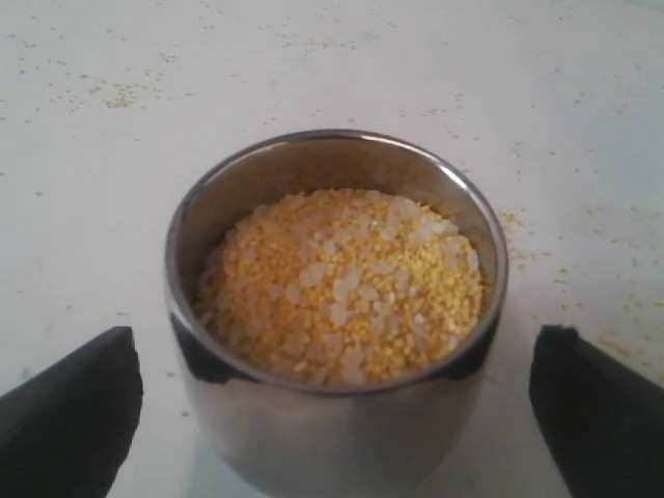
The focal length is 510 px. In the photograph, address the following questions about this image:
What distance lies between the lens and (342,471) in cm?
9.3

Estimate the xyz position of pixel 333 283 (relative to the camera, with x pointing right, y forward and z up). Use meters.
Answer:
(0.001, 0.105, -0.012)

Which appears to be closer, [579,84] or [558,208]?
[558,208]

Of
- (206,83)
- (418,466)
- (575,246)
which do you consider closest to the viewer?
(418,466)

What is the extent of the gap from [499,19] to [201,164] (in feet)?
0.722

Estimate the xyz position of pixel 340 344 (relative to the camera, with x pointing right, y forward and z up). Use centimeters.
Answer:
(0.2, 9.5, -2.2)

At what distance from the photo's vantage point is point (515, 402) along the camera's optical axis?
156 mm

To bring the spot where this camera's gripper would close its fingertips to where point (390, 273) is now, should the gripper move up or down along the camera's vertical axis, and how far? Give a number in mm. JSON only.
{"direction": "up", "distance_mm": 22}

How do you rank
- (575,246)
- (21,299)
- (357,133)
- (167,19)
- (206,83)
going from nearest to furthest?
1. (357,133)
2. (21,299)
3. (575,246)
4. (206,83)
5. (167,19)

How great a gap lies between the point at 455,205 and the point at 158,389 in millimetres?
106

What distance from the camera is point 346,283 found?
4.12 inches

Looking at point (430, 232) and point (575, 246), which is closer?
point (430, 232)

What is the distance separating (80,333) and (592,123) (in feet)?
0.797

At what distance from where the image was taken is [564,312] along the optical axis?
17.8cm

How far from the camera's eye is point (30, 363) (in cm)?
16.1

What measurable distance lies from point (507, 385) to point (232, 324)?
99mm

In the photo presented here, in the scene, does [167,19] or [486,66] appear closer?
[486,66]

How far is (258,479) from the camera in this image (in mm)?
104

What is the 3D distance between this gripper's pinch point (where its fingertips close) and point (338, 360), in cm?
2.7

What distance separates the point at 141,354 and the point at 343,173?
0.299 feet

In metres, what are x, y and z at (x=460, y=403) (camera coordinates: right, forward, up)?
(0.024, 0.095, -0.033)

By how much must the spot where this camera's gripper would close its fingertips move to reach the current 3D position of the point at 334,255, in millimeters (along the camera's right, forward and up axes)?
(-1, -9, 26)

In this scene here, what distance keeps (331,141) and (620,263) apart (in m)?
0.135

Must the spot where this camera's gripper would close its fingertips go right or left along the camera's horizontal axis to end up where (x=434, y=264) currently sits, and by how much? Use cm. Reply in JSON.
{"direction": "right", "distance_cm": 2.0}

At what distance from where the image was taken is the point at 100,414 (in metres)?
0.100

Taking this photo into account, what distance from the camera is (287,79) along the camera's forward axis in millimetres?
274

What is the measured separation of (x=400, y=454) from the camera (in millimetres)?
94
